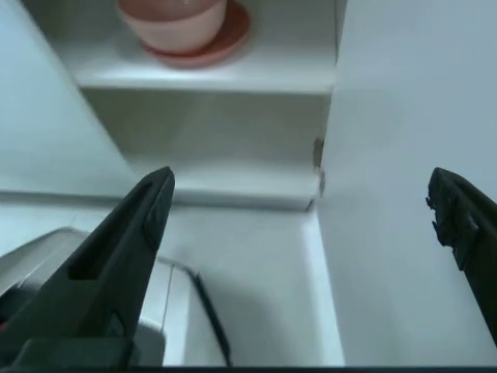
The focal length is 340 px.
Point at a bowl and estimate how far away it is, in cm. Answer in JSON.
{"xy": [175, 25], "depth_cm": 39.5}
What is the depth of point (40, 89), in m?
0.431
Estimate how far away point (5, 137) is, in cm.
54.8
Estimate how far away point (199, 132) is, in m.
0.740
